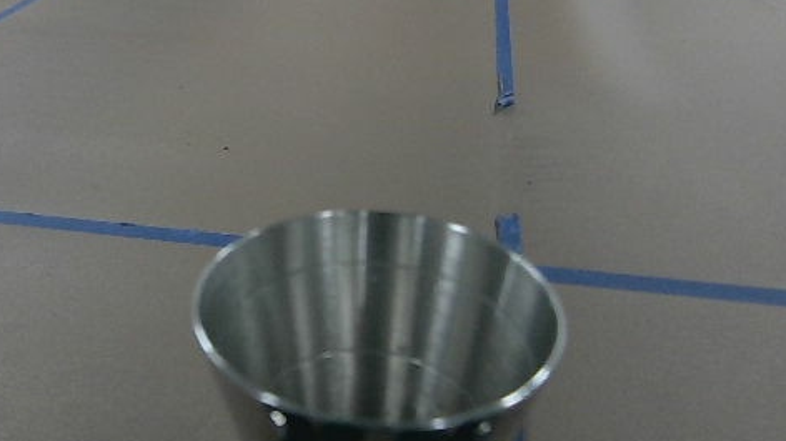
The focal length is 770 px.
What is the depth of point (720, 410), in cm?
24.0
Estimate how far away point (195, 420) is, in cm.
24.3
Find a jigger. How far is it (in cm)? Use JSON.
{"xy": [380, 345], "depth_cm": 21.2}
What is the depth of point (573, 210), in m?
0.346
